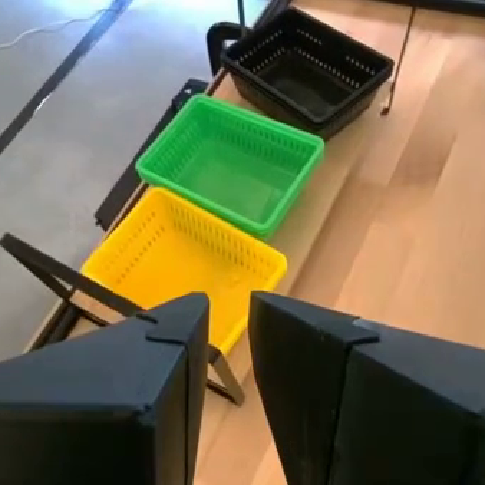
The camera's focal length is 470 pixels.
Find: distance between gripper tips and the yellow basket located at x=174, y=253. [cm] Return JSON. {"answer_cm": 40.1}
Does reaching the green basket located at x=234, y=159 mean moving the hand left or right? Return JSON. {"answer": "right"}
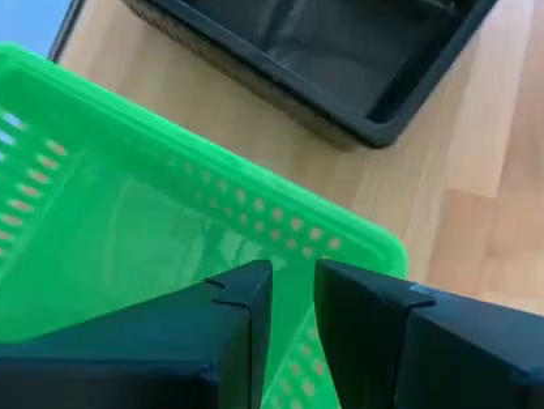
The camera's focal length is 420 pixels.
Find: distance between gripper tips and the black basket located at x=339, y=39. [cm] Return JSON. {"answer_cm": 18.0}
